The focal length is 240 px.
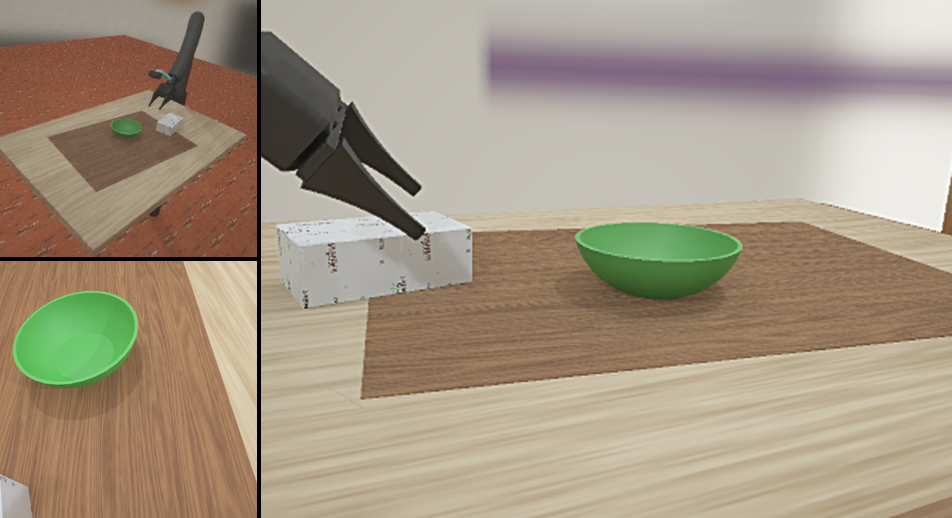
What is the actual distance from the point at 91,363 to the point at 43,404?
0.062 meters

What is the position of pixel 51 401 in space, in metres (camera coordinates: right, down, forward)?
(-0.074, 0.011, 0.229)

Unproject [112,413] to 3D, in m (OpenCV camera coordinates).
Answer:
(-0.014, 0.021, 0.213)

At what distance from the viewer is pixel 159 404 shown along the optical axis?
0.212 m

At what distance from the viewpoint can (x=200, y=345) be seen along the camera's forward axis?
0.794 feet

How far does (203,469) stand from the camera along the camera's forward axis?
0.179 meters

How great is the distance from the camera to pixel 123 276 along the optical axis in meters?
0.325

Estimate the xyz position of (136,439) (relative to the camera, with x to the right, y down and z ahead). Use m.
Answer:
(0.006, 0.041, 0.197)

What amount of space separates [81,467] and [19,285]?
11.61 inches

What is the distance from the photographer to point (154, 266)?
32.7 centimetres

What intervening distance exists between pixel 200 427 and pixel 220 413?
0.067 ft

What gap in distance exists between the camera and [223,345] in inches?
9.42

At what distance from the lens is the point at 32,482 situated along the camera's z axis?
188mm

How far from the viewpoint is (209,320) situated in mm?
260

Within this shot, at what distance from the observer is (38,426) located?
0.216m
